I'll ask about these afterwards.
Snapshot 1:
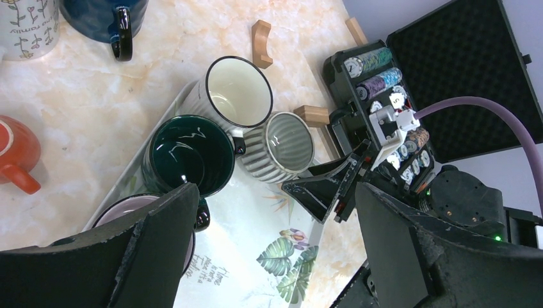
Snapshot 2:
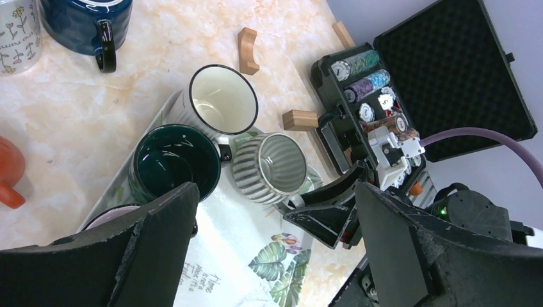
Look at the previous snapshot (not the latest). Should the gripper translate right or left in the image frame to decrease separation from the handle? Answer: left
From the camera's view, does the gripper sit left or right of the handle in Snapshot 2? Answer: right
